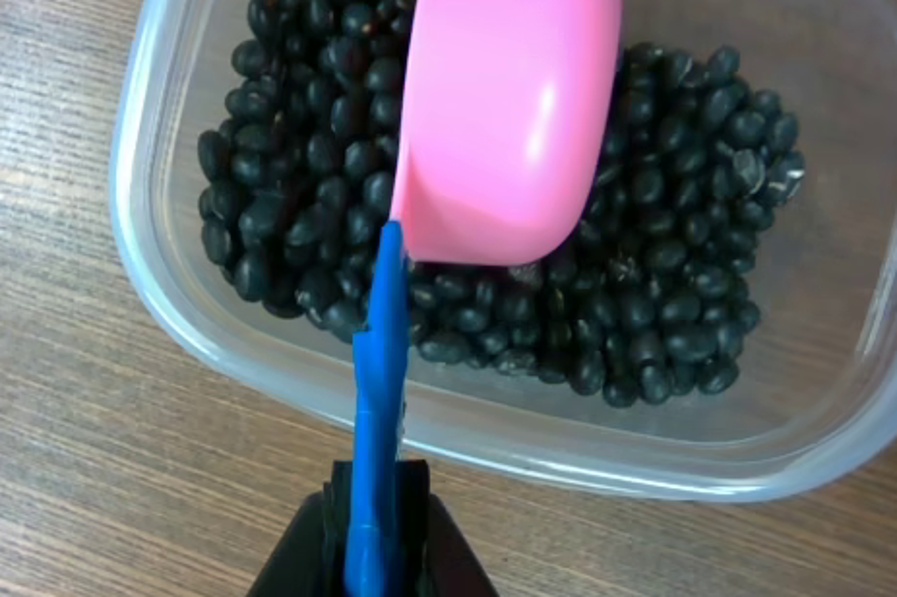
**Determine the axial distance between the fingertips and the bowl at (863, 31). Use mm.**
Still 130mm.

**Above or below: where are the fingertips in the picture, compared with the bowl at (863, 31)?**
In the picture, the fingertips are below the bowl at (863, 31).

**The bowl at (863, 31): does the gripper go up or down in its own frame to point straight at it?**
It's up in the gripper's frame.

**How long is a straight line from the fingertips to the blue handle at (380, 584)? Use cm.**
Estimated at 2.5cm.

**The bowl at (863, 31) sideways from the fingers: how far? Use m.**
Best guess: 0.143m right.

